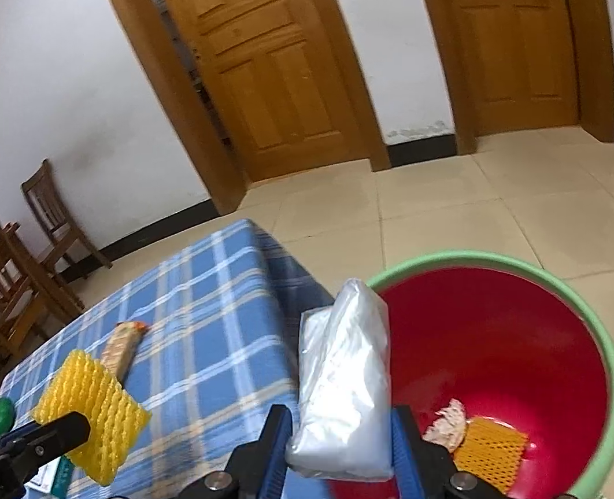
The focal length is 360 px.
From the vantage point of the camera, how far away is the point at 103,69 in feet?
5.058

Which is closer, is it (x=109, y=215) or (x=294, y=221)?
(x=294, y=221)

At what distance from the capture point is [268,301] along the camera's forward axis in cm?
31.8

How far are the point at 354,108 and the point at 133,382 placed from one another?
5.279 feet

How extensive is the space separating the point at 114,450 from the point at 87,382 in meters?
0.043

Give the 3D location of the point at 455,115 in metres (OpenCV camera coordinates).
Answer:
(0.698, -0.694, 1.560)

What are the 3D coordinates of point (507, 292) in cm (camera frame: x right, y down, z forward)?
(17.4, 3.1, 27.3)

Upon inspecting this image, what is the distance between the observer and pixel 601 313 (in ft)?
2.319

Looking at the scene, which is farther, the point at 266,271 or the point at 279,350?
the point at 266,271

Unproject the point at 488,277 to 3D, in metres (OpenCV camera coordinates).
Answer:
(0.157, 0.019, 0.279)

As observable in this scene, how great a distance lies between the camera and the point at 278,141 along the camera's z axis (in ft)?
6.798

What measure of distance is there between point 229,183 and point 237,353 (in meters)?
1.890

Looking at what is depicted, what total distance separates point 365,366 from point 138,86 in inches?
78.71

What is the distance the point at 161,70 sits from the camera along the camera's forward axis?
5.127ft

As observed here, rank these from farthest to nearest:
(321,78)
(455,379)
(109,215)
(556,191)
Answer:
1. (109,215)
2. (321,78)
3. (556,191)
4. (455,379)

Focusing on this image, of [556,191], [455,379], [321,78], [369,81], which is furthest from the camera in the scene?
[321,78]

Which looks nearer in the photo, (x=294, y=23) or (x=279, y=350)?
(x=279, y=350)

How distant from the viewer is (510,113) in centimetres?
169.0

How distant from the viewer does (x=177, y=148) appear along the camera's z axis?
184.1 cm

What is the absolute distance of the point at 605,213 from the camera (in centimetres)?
99.6

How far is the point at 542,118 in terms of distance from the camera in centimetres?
166.5

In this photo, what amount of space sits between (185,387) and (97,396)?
10.3cm

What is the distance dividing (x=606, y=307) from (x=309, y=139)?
1.708m
